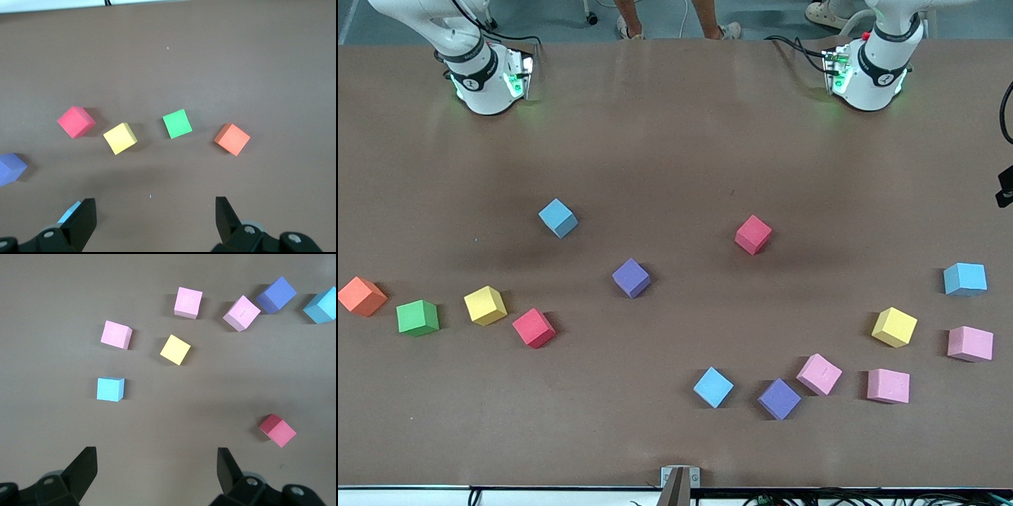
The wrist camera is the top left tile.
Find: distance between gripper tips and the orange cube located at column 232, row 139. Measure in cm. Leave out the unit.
39.7
